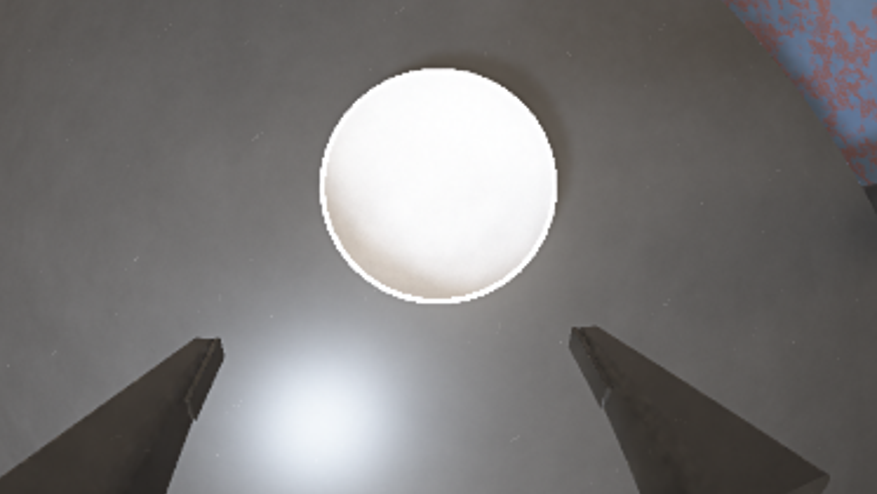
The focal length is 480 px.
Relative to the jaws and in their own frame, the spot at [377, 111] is 0.8 cm left, 2.4 cm up and 23.4 cm forward.
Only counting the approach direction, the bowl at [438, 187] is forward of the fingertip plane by 22.5 cm.
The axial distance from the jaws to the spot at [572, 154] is 22.4 cm.
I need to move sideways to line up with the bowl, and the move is 3.6 cm right.
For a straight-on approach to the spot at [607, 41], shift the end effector 17.1 cm right and 8.4 cm up.
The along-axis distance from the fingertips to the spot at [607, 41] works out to 25.8 cm.
